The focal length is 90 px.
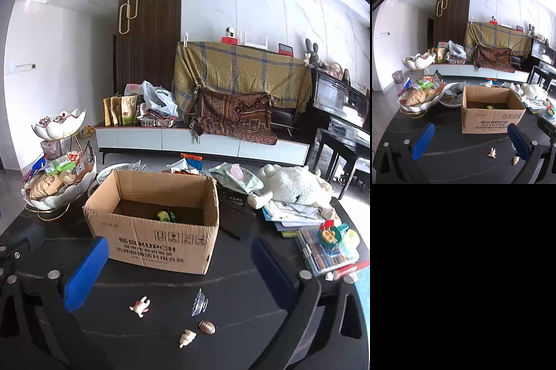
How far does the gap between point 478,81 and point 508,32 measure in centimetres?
110.2

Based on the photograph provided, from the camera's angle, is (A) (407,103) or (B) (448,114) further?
(B) (448,114)

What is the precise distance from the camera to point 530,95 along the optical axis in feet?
1.57

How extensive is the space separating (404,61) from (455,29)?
57.22 inches

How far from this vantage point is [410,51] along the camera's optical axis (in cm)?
222.8

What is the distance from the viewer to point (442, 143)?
0.31 m

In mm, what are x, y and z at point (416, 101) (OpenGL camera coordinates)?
(-209, -39, -342)

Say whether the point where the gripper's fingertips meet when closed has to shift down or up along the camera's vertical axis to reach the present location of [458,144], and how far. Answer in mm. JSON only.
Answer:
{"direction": "down", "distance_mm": 165}

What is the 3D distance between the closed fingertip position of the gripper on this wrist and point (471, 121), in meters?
0.17

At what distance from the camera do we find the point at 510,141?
299mm

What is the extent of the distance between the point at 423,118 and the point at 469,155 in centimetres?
29.3

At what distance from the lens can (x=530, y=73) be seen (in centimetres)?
128.3

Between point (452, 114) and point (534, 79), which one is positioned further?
point (534, 79)

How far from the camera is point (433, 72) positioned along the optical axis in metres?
1.48

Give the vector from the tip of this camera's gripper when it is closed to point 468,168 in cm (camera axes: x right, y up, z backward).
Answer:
(0.0, -22.0, -9.1)

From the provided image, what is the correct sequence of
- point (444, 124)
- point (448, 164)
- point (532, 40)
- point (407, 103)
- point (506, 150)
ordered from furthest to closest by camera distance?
point (532, 40)
point (444, 124)
point (407, 103)
point (506, 150)
point (448, 164)

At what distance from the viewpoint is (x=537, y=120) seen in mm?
381

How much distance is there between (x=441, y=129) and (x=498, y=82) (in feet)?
4.50

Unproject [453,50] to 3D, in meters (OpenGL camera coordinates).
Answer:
(-0.189, 0.717, -1.395)

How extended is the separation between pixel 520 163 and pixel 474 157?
0.630ft

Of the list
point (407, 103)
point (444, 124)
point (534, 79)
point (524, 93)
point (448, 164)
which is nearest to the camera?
point (448, 164)

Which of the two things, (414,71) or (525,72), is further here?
(414,71)

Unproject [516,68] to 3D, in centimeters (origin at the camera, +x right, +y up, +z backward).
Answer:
(98.6, 48.1, -141.9)

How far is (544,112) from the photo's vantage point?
14.95 inches

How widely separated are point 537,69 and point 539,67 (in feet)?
1.89

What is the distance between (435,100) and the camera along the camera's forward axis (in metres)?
0.38

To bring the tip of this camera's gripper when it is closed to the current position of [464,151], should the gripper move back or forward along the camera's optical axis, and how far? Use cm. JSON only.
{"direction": "forward", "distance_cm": 14.9}
